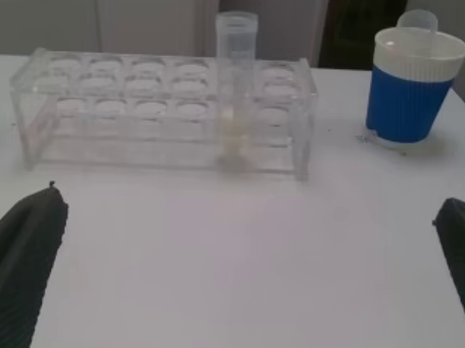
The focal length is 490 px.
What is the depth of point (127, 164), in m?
0.42
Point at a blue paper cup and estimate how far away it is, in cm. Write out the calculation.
Position in the image: (419, 54)
Opposite edges: (411, 142), (423, 29)
Size in pixels = √((423 − 411)² + (142 − 29)²) = 114 px
Real size ≈ 9.8 cm
Depth = focal length × real size ÷ size in pixels = 490 × 9.8 ÷ 114 = 42.1 cm
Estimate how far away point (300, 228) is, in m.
0.36
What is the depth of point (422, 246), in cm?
35.2
